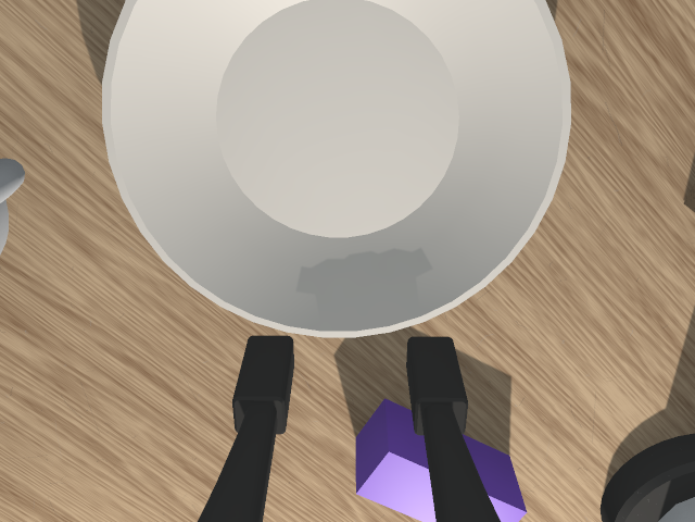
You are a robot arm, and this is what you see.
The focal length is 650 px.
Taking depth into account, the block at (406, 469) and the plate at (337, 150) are 14 cm apart.
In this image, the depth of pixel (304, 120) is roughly 25 cm.
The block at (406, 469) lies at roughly 28 cm from the camera.
